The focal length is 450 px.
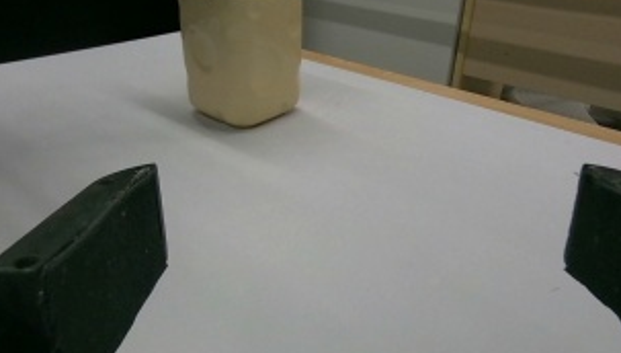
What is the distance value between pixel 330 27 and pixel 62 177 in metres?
1.587

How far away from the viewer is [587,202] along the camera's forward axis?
0.081 m

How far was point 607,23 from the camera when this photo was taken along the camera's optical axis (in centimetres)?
119.9

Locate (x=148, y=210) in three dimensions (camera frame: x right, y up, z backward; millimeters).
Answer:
(-31, -6, -87)

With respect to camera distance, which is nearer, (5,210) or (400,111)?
(5,210)

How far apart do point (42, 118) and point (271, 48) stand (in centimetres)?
21.1

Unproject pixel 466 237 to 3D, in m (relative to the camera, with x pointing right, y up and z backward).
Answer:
(0.092, -0.036, -0.262)

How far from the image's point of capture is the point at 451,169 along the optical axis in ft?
1.088

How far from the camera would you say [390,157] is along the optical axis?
346 millimetres

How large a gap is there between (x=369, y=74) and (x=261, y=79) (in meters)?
0.210

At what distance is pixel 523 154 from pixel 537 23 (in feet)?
3.865

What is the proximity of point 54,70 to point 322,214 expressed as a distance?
399mm

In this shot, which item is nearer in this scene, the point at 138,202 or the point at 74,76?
the point at 138,202

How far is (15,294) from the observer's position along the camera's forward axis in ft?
0.196

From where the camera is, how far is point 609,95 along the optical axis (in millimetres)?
1273

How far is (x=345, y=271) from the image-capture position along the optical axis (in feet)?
0.772

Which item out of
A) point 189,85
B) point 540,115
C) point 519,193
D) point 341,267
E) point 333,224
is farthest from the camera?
point 540,115

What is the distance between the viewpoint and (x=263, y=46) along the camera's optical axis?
35.2 cm

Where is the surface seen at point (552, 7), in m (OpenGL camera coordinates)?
(0.719, 0.502, -1.269)

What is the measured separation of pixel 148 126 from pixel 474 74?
1362 millimetres

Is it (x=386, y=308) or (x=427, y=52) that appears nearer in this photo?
(x=386, y=308)

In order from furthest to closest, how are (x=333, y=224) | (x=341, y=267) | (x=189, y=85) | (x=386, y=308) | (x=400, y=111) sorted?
1. (x=400, y=111)
2. (x=189, y=85)
3. (x=333, y=224)
4. (x=341, y=267)
5. (x=386, y=308)

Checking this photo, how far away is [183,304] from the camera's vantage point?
0.700 feet
